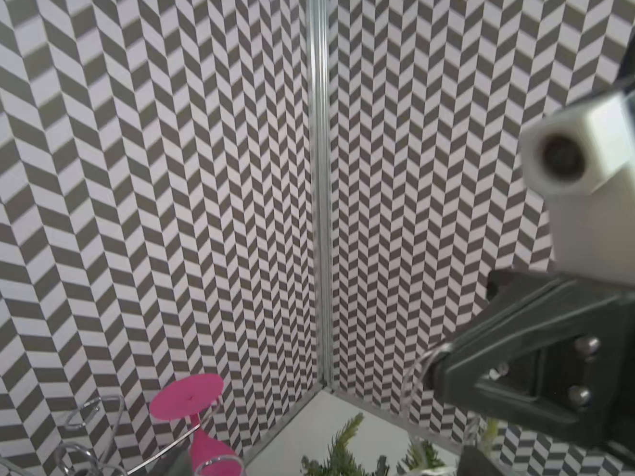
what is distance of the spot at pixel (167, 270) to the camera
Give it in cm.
45.8 cm from the camera.

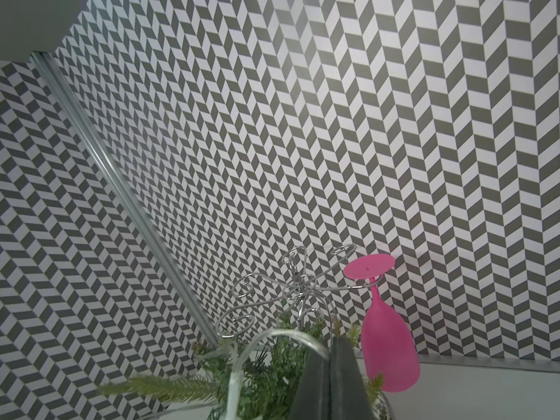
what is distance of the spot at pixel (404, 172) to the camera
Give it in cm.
37.2 cm from the camera.

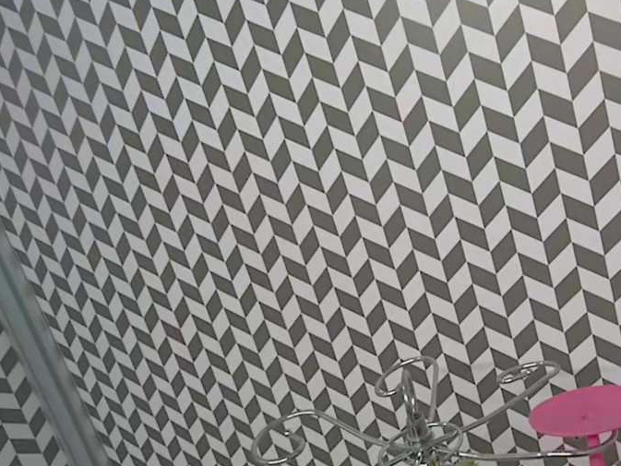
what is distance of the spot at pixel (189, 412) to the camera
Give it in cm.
77.2 cm from the camera.

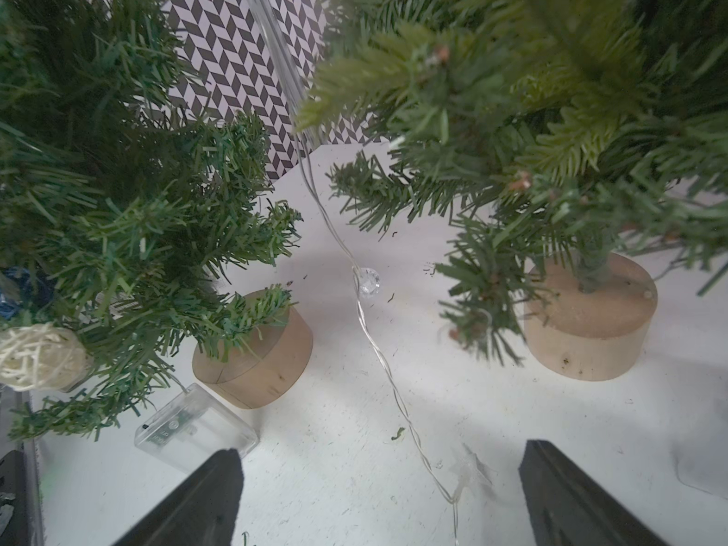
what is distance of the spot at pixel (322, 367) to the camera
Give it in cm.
29.6 cm from the camera.

